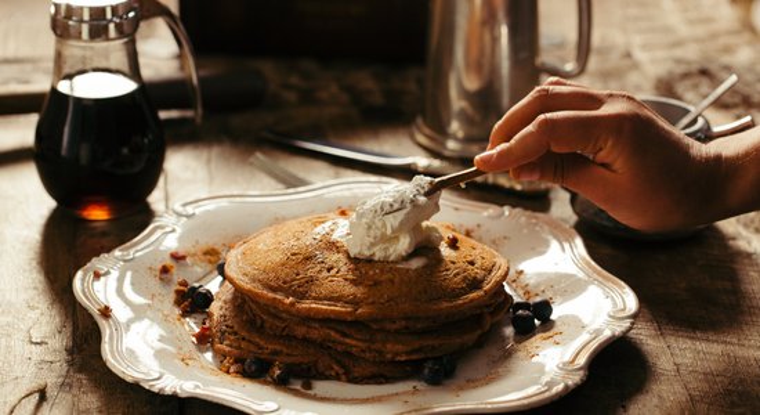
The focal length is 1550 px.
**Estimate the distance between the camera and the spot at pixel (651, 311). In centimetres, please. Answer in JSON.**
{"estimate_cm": 78.5}

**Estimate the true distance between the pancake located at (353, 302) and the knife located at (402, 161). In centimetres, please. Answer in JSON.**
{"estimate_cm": 24.8}

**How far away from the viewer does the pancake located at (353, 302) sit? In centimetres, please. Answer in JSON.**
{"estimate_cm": 70.0}

